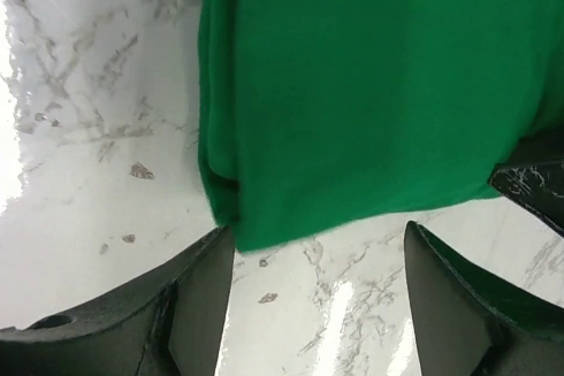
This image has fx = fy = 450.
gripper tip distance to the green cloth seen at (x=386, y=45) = 83 mm.
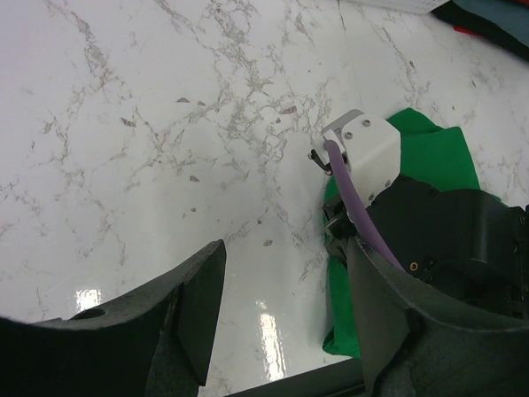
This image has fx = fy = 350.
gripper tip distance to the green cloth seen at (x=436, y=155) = 354 mm.
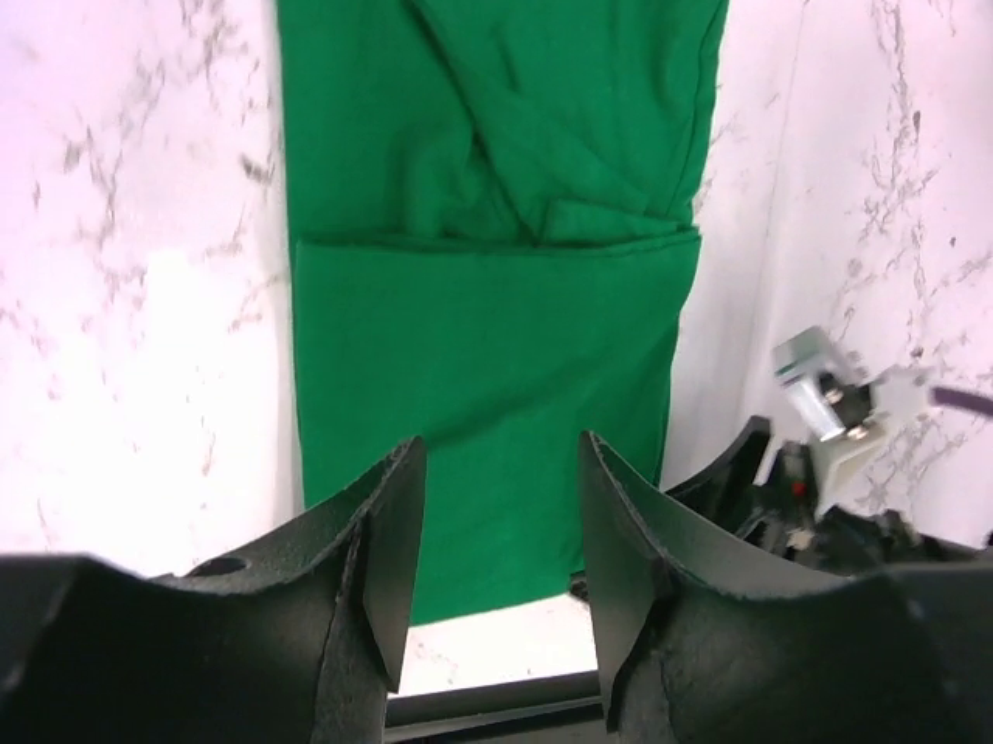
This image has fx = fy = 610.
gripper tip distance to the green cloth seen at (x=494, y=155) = 195 mm.
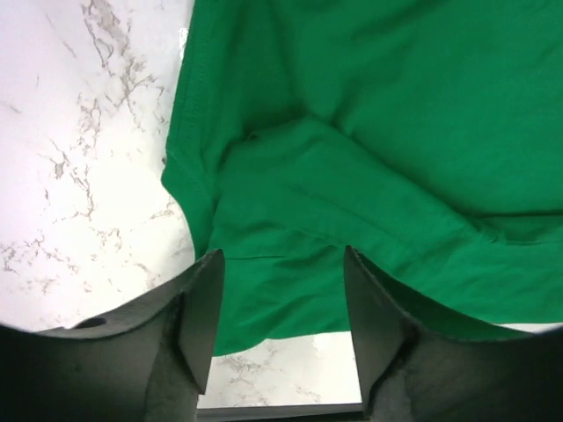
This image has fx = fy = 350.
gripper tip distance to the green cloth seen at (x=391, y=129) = 109 mm.
